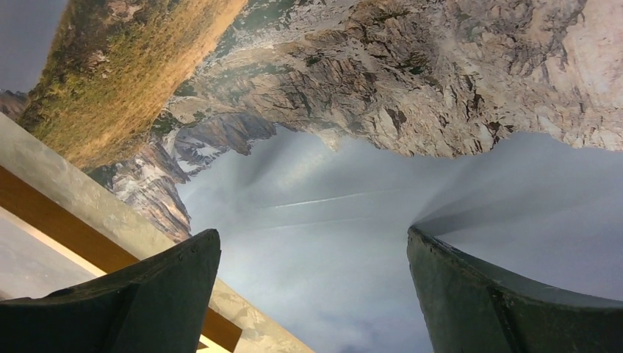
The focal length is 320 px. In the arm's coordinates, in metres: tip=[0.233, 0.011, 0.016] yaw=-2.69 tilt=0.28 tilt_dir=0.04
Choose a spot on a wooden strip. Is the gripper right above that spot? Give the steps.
Wooden strip: at (24, 201)
Where the gripper would land: (318, 223)
Gap right in the picture ≈ -0.196 m
Gap up in the picture ≈ -0.027 m (measured in the arm's xy plane; from this camera angle, the point appears above the landing spot)
Picture right, in the arm's axes = (cos(yaw), sin(yaw)) = (cos(-2.69), sin(-2.69)) = (-0.900, -0.436)
Picture up, in the arm's axes = (-sin(yaw), cos(yaw)) = (0.436, -0.900)
Move = gap right × picture right + gap up × picture up = -0.196 × (-0.900, -0.436) + (-0.027) × (0.436, -0.900) = (0.165, 0.110) m
Target = tip + move = (0.233, 0.011) + (0.165, 0.110) = (0.398, 0.121) m
Length of the move = √(0.165² + 0.110²) = 0.198 m
Lined up (within 0.02 m)? 0.198 ≥ 0.02, so no
